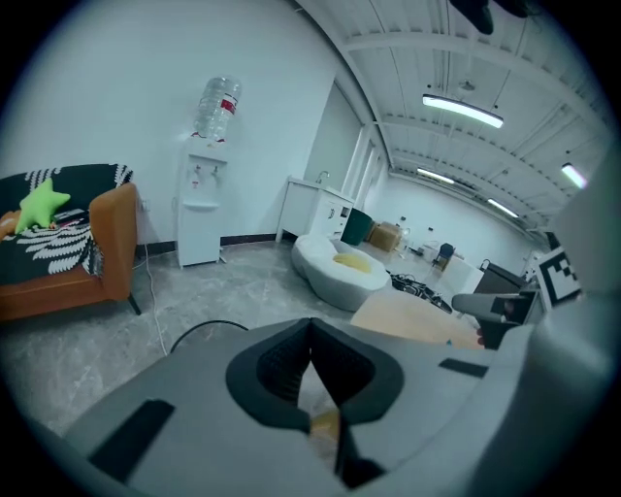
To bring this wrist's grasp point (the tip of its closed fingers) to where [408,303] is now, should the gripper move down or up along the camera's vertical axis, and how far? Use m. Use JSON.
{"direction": "down", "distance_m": 0.113}

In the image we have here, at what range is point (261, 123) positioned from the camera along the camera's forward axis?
1.02 metres

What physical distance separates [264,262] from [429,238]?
5.46m

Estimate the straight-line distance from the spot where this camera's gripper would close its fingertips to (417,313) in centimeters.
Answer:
38.9

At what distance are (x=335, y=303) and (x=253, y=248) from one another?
958mm

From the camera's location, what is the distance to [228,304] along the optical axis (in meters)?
0.71

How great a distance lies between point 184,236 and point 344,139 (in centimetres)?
274.5

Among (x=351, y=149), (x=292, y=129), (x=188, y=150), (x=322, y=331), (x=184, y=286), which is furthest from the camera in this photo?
(x=351, y=149)

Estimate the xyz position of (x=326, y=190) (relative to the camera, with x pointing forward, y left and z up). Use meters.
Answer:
(1.358, -0.174, 0.549)

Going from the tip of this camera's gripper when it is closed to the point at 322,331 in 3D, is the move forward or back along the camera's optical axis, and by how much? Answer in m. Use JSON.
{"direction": "back", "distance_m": 0.021}

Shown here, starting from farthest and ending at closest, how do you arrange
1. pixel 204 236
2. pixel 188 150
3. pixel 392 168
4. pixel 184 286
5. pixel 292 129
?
1. pixel 392 168
2. pixel 292 129
3. pixel 204 236
4. pixel 184 286
5. pixel 188 150

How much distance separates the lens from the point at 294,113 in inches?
46.36

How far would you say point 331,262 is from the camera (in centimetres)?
102.4

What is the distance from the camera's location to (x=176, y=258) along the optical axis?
0.87m

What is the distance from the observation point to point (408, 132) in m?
2.45

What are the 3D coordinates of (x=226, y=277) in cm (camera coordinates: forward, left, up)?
(91.0, 55.8, -20.4)

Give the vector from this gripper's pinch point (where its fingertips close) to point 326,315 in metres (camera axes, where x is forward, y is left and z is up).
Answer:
(0.746, -0.104, -0.376)

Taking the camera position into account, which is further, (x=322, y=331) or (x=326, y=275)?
(x=326, y=275)

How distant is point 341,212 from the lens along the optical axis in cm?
188.3

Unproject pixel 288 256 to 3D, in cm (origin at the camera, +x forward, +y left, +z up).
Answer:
(149.9, 20.6, -9.9)

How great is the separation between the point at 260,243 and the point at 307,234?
1.790ft

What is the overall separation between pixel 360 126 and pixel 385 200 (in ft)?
10.55

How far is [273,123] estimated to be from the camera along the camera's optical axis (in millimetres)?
1090

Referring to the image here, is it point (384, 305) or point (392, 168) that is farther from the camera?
point (392, 168)

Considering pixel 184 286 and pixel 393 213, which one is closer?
pixel 184 286

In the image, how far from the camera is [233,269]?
1014 mm

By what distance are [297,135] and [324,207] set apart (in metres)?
0.85
